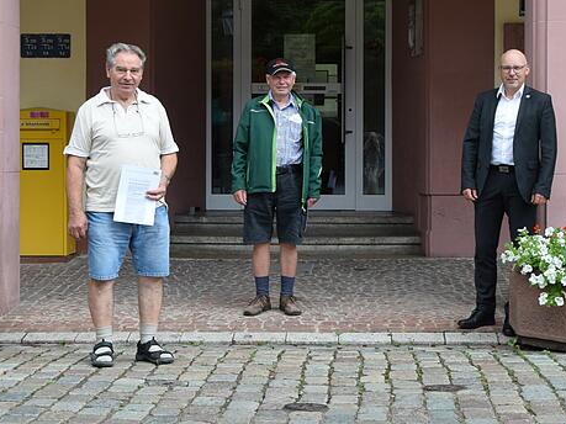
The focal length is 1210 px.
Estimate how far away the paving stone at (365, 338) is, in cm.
765.6
